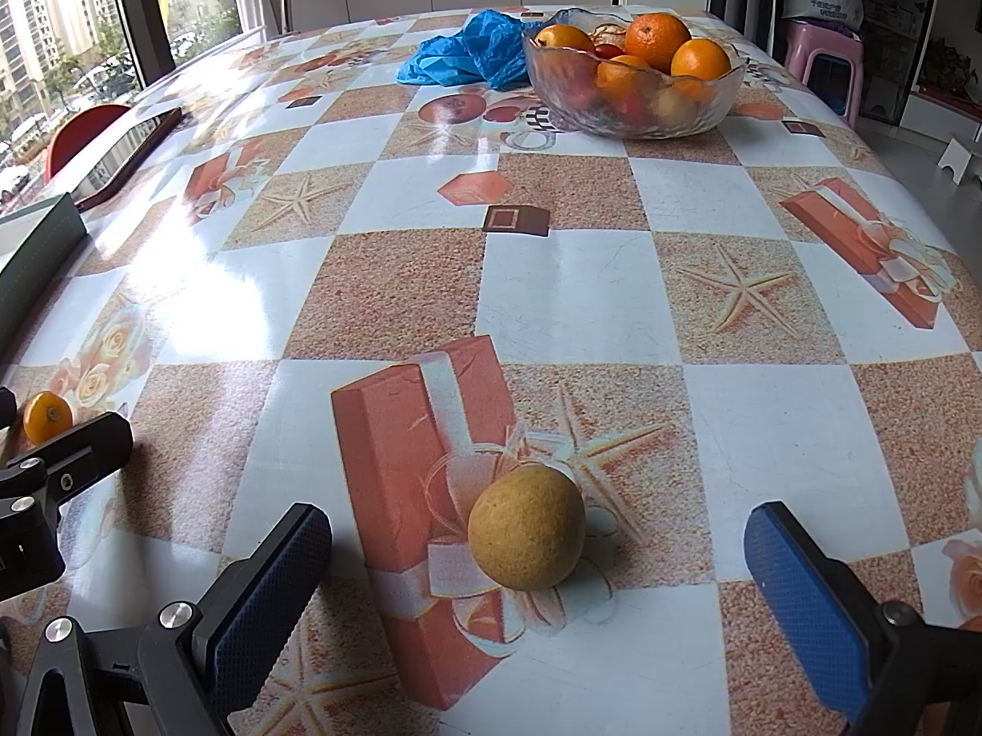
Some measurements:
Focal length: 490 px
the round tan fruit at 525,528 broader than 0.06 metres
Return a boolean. false
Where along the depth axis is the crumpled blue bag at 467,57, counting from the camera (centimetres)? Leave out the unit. 28.6
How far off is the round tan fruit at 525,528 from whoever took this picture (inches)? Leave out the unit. 3.7
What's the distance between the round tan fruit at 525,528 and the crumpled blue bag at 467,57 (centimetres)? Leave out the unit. 31.6
